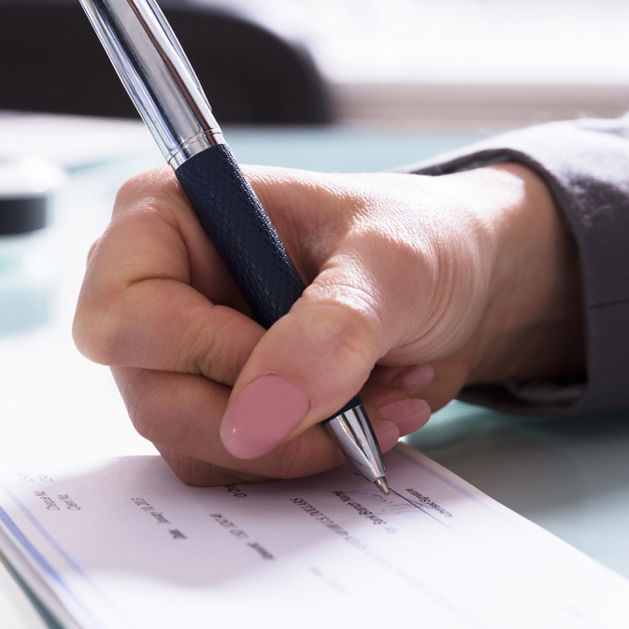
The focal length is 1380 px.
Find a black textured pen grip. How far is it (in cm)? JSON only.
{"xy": [241, 232], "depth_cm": 27.2}
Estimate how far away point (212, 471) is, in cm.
28.1
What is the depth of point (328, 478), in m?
0.284
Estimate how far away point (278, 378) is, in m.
0.253
